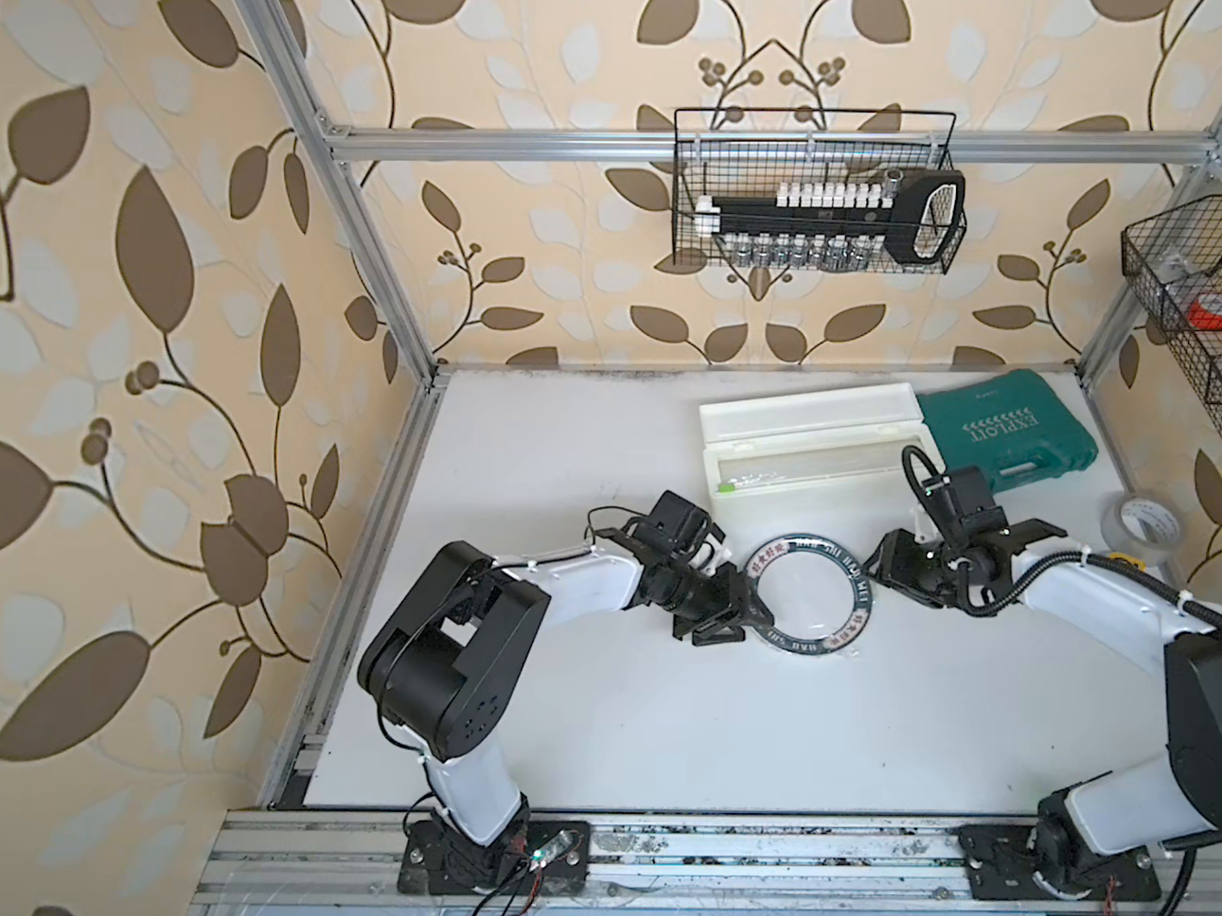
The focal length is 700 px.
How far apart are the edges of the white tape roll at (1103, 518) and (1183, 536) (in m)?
0.114
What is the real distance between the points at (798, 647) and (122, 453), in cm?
74.6
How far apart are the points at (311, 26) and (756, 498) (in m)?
0.817
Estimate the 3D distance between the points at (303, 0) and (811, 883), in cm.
115.5
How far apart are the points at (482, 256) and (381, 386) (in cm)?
28.2
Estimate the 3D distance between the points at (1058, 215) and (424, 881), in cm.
118.1
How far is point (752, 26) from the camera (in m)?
0.836
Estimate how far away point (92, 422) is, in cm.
61.4
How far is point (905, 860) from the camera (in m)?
0.763
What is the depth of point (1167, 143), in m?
0.912
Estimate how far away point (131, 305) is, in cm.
65.9
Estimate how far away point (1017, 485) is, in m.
1.049
